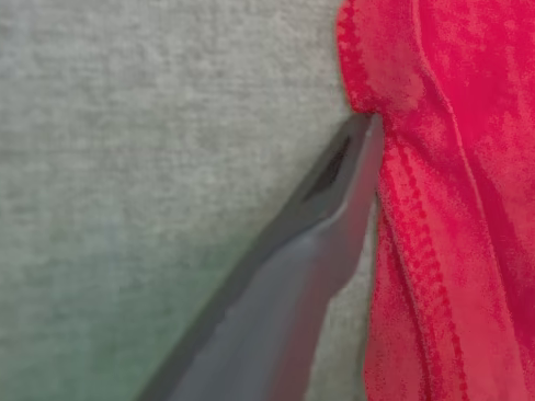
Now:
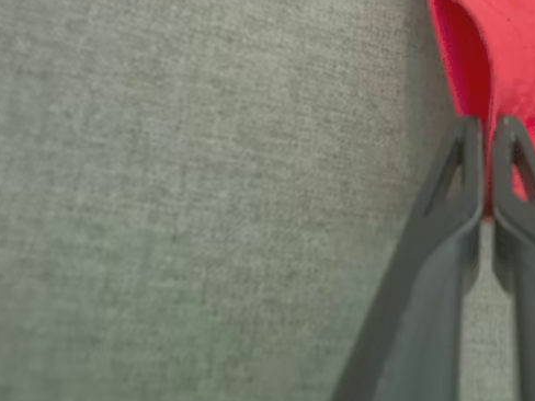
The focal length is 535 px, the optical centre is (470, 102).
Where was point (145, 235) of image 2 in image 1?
out of view
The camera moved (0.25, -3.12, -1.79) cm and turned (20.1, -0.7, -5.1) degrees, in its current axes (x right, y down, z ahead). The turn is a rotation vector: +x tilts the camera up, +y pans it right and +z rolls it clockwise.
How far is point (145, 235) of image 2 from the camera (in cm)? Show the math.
Same point in image 1: out of view, so can't triangulate
Depth ~ 9.7 cm
